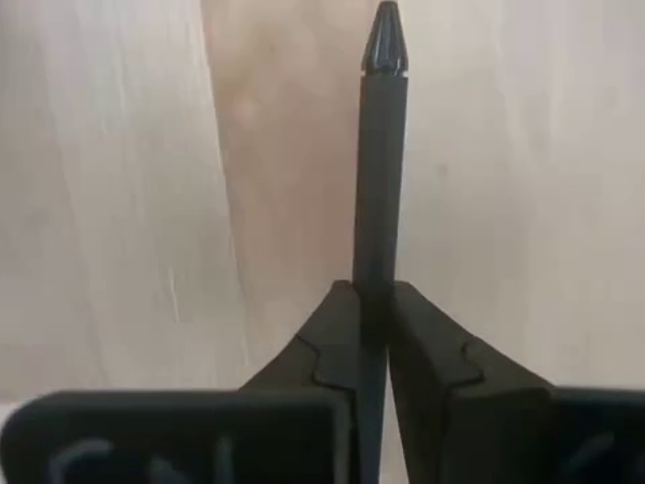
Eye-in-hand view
(1) From where this photo was taken, how far away is the black pen at (379, 162)? Use a full sentence.
Solution: The depth of the black pen at (379, 162) is 0.088m.
(2) Range to the point at (297, 246)? Use a full sentence.
Solution: In camera coordinates, the point at (297, 246) has a depth of 0.127m.
(3) Find the depth of the point at (61, 340). Use a full sentence.
Solution: From the lens, the point at (61, 340) is about 0.130m away.
(4) The point at (164, 73) — depth? Use a full sentence.
Solution: In camera coordinates, the point at (164, 73) has a depth of 0.118m.
(5) What's the depth to the point at (528, 234)? Use a full sentence.
Solution: The point at (528, 234) is at a depth of 0.128m.
